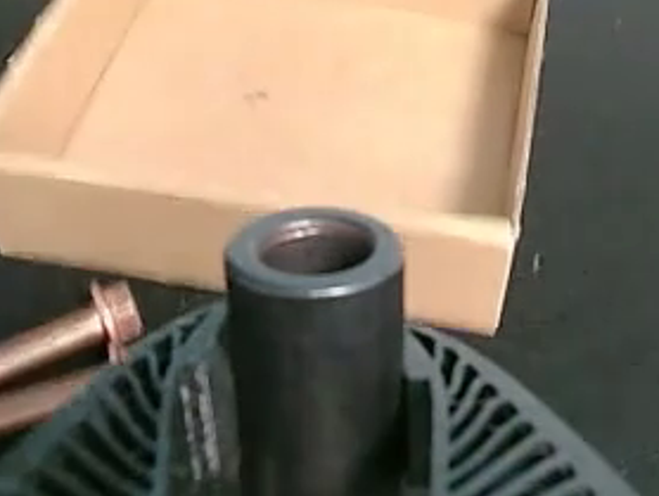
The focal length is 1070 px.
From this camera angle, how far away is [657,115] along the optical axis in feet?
1.241

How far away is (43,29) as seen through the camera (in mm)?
339

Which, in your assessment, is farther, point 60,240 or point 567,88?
point 567,88

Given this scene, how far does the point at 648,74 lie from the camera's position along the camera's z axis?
1.294 ft

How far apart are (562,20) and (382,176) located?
11.9cm

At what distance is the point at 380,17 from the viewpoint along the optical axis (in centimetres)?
41.0

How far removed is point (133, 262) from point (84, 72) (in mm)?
85

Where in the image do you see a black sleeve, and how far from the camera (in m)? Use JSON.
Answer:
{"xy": [314, 402], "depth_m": 0.119}

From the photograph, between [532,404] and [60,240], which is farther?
[60,240]

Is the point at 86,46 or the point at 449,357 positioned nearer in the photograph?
the point at 449,357

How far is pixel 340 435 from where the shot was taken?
4.79 inches

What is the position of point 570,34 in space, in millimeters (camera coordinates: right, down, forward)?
(94, -83, 410)

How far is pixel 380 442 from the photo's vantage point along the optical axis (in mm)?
125

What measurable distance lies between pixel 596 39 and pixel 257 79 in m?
0.134

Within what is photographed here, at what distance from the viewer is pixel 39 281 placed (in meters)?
0.323

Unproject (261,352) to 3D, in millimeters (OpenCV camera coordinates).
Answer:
(-7, 11, 118)

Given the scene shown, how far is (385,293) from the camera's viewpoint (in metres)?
0.117

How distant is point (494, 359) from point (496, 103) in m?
0.111
